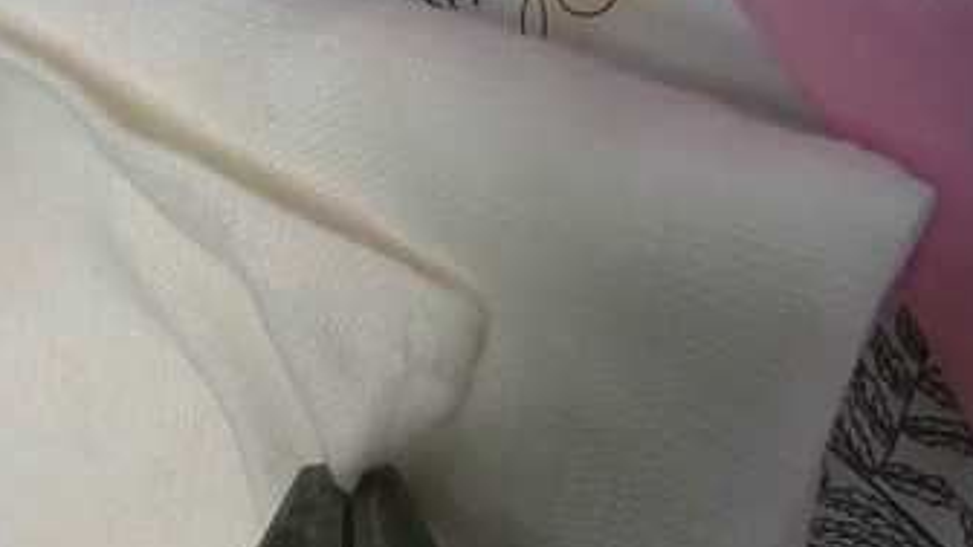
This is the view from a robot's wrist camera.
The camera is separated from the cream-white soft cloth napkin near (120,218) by 6.6 in.
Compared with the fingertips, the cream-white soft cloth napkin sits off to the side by 1.4 in left.
